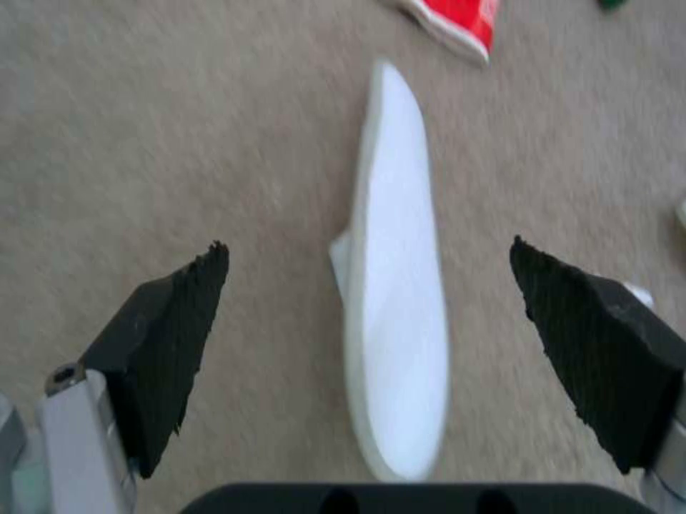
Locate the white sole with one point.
396,285
